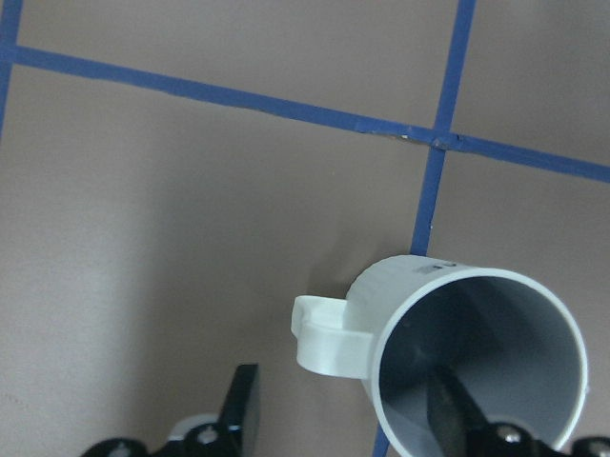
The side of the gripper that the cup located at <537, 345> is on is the right.
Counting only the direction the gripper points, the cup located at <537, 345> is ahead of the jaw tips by 3 centimetres.
